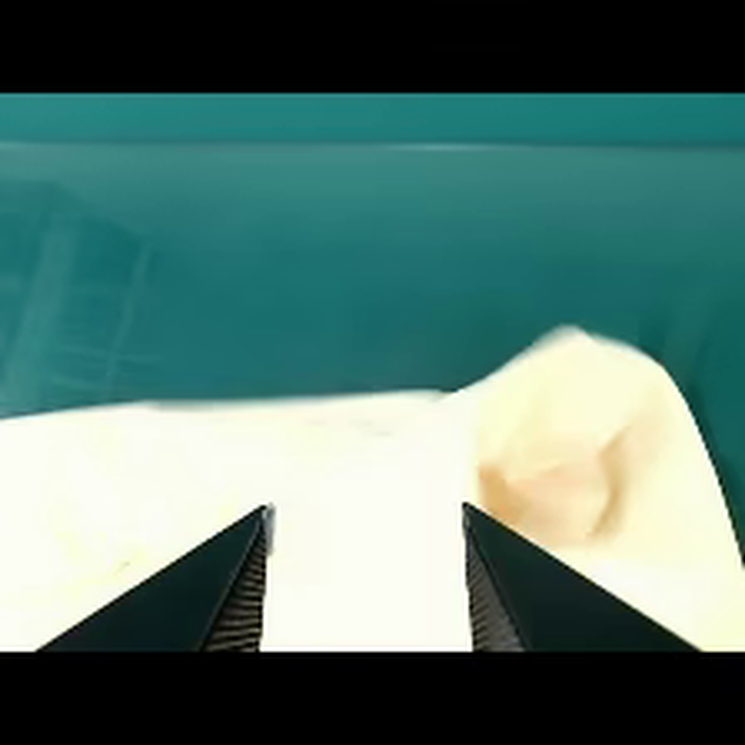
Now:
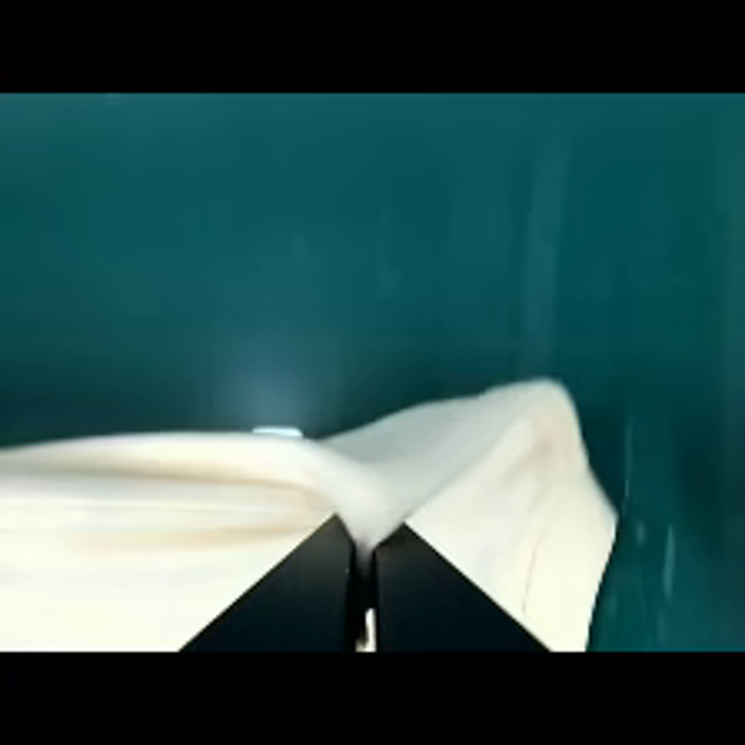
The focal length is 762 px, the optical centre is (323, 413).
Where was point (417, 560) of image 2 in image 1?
on the gripper
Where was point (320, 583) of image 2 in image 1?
on the gripper
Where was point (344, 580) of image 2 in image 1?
on the gripper
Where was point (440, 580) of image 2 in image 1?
on the gripper
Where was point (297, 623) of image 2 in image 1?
on the gripper
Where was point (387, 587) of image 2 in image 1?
on the gripper
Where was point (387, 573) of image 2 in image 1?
on the gripper
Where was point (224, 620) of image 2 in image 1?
on the gripper
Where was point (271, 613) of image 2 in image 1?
on the gripper
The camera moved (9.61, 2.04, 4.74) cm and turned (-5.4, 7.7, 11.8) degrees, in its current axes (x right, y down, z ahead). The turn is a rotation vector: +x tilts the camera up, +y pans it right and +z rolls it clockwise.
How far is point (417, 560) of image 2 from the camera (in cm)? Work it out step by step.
Match in image 1: it moves with the camera, so can't triangulate
Depth by eye ≈ 13.4 cm
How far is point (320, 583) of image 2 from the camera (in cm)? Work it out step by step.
Match in image 1: it moves with the camera, so can't triangulate
Depth by eye ≈ 12.5 cm
